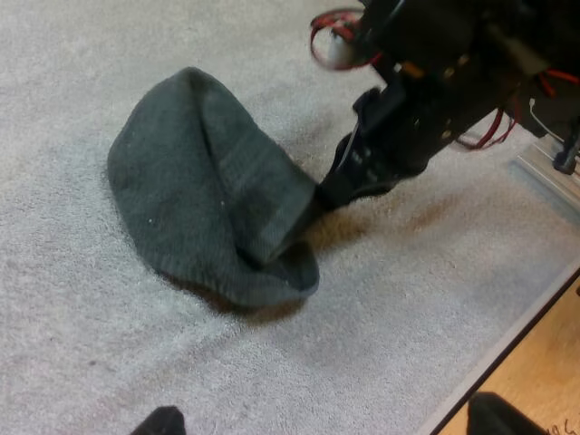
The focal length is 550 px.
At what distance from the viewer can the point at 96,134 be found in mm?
478

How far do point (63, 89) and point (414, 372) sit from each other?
15.30 inches

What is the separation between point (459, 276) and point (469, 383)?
101 mm

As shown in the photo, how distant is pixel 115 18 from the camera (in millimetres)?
578

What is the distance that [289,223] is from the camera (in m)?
0.42

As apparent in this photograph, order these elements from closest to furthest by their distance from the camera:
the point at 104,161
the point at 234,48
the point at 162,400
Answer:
the point at 162,400
the point at 104,161
the point at 234,48

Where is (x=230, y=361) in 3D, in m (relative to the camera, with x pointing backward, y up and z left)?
(-0.390, -0.094, 0.050)

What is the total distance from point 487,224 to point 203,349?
0.31 metres

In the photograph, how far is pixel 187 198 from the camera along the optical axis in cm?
40.9

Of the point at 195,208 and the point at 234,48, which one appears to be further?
the point at 234,48

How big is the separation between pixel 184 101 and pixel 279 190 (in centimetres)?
10.4

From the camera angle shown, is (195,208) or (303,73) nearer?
(195,208)

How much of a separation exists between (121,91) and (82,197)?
132 millimetres

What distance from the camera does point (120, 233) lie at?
427 mm

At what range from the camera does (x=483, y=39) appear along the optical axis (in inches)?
11.81

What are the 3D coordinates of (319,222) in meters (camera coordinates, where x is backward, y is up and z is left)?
(-0.492, 0.004, -0.015)

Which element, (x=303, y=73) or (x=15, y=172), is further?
(x=303, y=73)

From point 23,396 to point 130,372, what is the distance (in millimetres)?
63

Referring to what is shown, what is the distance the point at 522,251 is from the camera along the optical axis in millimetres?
544

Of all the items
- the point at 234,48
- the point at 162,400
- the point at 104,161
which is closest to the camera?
the point at 162,400

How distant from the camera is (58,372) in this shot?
13.91 inches

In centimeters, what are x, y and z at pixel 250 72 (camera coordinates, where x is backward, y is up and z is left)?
(-58.9, 16.5, 5.5)

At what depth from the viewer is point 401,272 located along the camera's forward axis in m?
0.48
